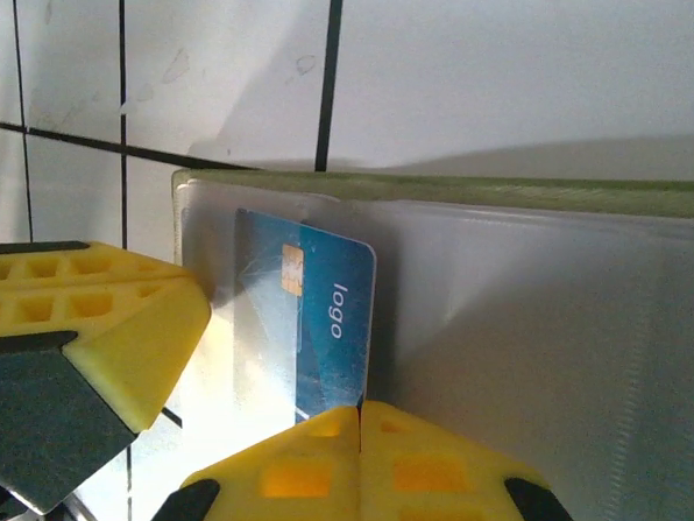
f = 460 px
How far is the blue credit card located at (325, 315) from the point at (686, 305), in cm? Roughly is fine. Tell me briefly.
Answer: Roughly 7 centimetres in a straight line.
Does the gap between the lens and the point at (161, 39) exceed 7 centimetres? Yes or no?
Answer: yes
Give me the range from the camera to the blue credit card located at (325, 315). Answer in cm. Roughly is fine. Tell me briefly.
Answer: Somewhere near 11 centimetres.
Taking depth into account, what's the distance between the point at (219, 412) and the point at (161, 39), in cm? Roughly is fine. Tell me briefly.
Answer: Approximately 13 centimetres.
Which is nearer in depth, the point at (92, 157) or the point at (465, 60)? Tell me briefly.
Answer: The point at (465, 60), it seems.
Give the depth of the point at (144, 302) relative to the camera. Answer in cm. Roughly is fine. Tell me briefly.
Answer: Looks like 12 centimetres.
